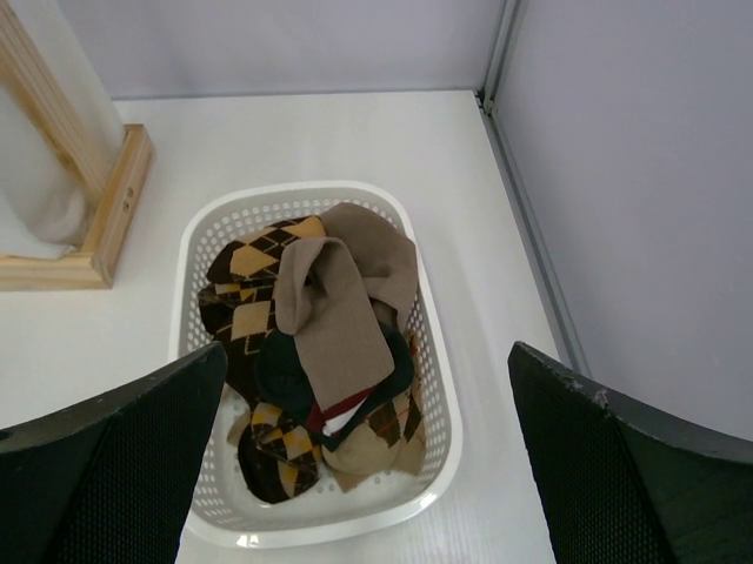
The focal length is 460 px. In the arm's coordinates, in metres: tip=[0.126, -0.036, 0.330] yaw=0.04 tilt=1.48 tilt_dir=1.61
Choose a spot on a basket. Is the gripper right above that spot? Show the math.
Basket: pixel (250, 210)
Where the gripper would land: (361, 510)
Offset right in the picture ≈ -0.131 m
Offset up in the picture ≈ 0.298 m
Picture right, in the arm's axes = (cos(yaw), sin(yaw)) = (cos(0.04), sin(0.04)) = (0.999, 0.040)
Picture up, in the arm's axes = (-sin(yaw), cos(yaw)) = (-0.040, 0.999)
Move = offset right * picture right + offset up * picture up = -0.131 * (0.999, 0.040) + 0.298 * (-0.040, 0.999) = (-0.143, 0.292) m
Goal = tip + move = (0.126, -0.036) + (-0.143, 0.292) = (-0.017, 0.256) m
Distance to move = sqrt((-0.143)^2 + 0.292^2) = 0.325 m
Lined up (within 0.02 m)? 0.325 >= 0.02, so no
